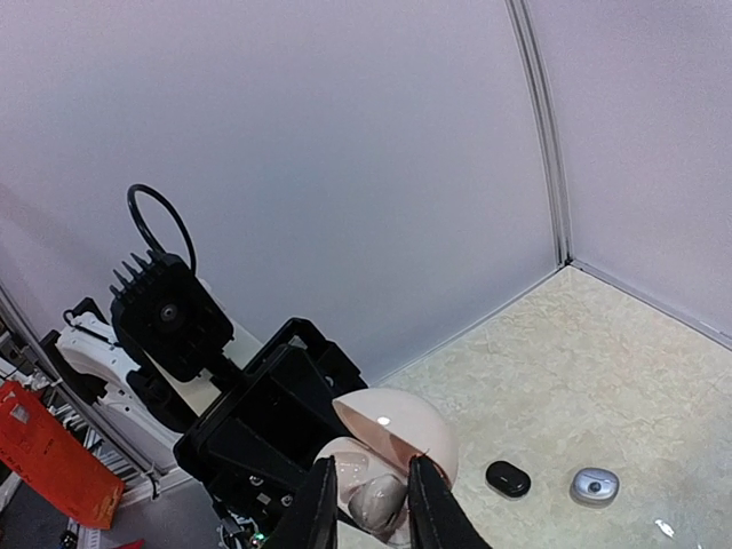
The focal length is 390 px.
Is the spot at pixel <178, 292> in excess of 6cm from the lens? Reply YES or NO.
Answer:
YES.
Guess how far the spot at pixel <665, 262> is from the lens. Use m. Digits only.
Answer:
0.567
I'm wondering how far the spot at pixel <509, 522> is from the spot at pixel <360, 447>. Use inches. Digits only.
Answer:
17.1
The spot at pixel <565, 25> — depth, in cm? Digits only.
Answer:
52.3
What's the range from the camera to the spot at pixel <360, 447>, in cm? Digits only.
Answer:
11.2
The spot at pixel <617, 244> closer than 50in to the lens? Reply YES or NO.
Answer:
YES.
